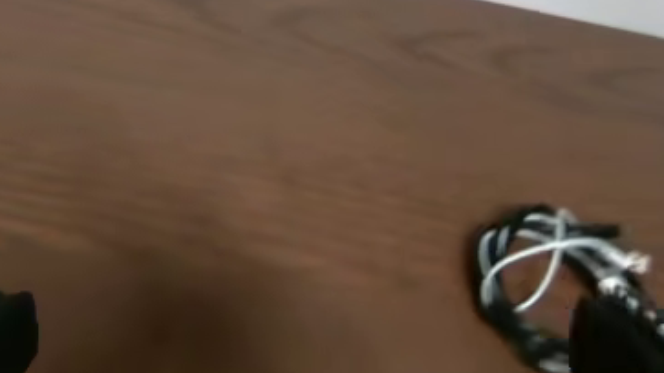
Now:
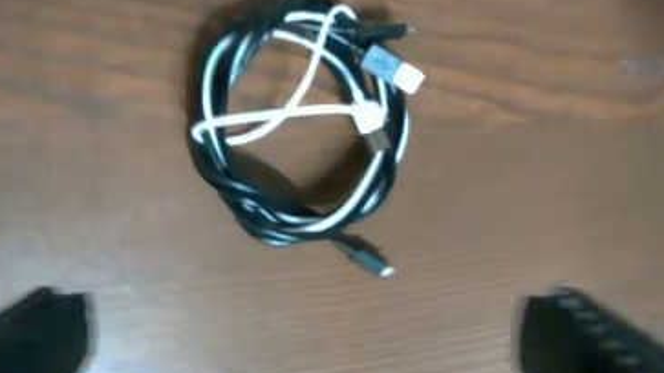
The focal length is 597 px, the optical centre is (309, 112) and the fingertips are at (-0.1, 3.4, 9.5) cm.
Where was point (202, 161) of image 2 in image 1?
[490, 316]
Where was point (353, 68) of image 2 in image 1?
[589, 254]
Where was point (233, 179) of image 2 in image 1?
[517, 321]
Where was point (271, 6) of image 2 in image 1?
[513, 213]
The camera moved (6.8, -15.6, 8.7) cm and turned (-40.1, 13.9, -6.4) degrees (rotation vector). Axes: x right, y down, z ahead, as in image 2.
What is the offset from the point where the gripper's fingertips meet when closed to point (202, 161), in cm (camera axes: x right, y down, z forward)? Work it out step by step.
Same point in image 1: (490, 316)
Lens distortion: small
Without the rotation = (490, 316) rotated by (40.1, -13.9, 6.4) degrees = (336, -110)
Parallax in y = -110 − 161 = -271 px
Pixels from centre = -110 − 112 = -222 px
Depth = (focal length × move down − pixels from centre × move ahead) / parallax = (597 × (-15.6) − (-222) × 8.7) / (-271) = (-9313.2 − (-1931.4)) / (-271) = -7381.8 / (-271) = 27.2 cm
Right of the camera = (x − centre x) × depth / focal length = (202 − 309) × 27.2 / 597 = -4.9 cm
Down from the camera = (y − centre y) × depth / focal length = (161 − 112) × 27.2 / 597 = 2.2 cm
Offset = (right, down, depth) − fingertips = (-4.9, 2.2, 27.2) − (-0.1, 3.4, 9.5) = (-4.8, -1.2, 17.7) cm
Is that point where the fingertips would close? no
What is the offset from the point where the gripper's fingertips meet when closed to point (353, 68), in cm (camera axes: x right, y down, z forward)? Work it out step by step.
Same point in image 1: (589, 254)
Lens distortion: small
Without the rotation = (589, 254) rotated by (40.1, -13.9, 6.4) degrees = (443, -160)
Parallax in y = -160 − 68 = -228 px
Pixels from centre = -160 − 112 = -272 px
Depth = (focal length × move down − pixels from centre × move ahead) / parallax = (597 × (-15.6) − (-272) × 8.7) / (-228) = (-9313.2 − (-2366.4)) / (-228) = -6946.8 / (-228) = 30.5 cm
Right of the camera = (x − centre x) × depth / focal length = (353 − 309) × 30.5 / 597 = 2.2 cm
Down from the camera = (y − centre y) × depth / focal length = (68 − 112) × 30.5 / 597 = -2.2 cm
Offset = (right, down, depth) − fingertips = (2.2, -2.2, 30.5) − (-0.1, 3.4, 9.5) = (2.3, -5.6, 21.0) cm
Is that point where the fingertips would close? no
